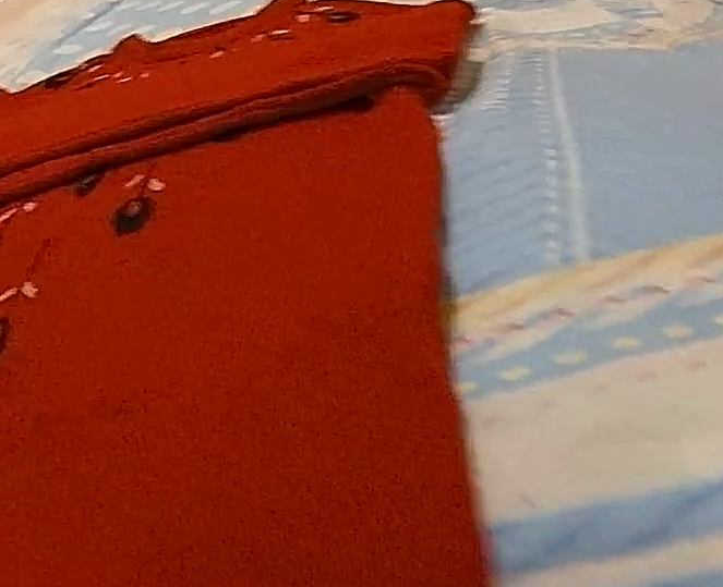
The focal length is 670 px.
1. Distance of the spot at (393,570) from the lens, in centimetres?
The spot at (393,570) sits about 13 centimetres away.
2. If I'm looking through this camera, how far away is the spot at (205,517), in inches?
The spot at (205,517) sits about 6 inches away.
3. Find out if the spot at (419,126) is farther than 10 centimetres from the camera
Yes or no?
Yes.
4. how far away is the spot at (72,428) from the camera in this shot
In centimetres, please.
I'd say 21 centimetres.
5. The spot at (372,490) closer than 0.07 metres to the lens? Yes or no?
No.
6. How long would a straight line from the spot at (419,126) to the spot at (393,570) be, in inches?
Estimated: 8 inches.
